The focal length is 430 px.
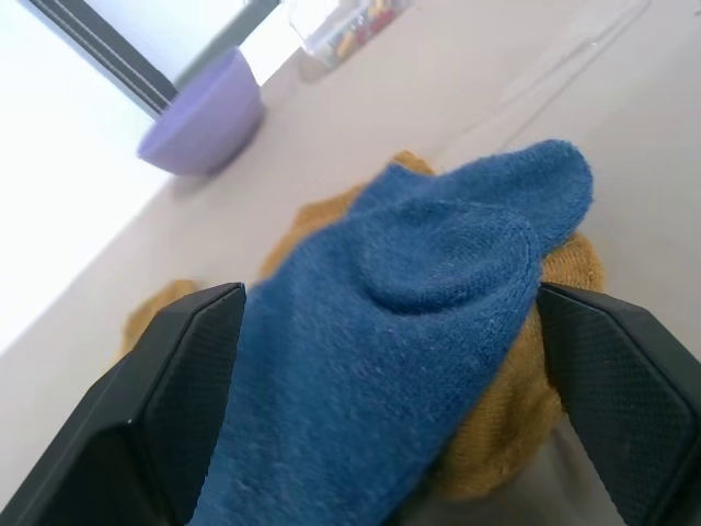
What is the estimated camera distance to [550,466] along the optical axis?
8.3 centimetres

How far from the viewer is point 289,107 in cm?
34.6

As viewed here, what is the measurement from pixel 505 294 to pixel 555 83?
11.4 centimetres

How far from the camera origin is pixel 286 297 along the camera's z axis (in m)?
0.122

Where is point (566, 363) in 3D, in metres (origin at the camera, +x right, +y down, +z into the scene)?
(0.042, 0.019, 0.083)

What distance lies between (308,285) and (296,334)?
0.015 meters

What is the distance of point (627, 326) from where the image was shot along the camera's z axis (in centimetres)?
7.1

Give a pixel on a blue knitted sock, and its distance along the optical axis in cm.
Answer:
(416, 318), 9.4 cm

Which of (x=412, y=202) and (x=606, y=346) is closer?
(x=606, y=346)

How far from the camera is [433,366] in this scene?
0.086 metres

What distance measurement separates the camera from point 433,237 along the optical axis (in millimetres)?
111

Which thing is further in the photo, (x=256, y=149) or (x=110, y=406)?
(x=256, y=149)

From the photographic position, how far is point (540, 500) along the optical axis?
0.269ft

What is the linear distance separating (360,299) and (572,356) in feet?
0.156

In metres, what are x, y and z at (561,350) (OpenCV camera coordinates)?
(0.042, 0.017, 0.086)

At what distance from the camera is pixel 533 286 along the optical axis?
8.8 centimetres

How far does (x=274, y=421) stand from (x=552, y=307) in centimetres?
6.8

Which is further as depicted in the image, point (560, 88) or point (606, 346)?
point (560, 88)
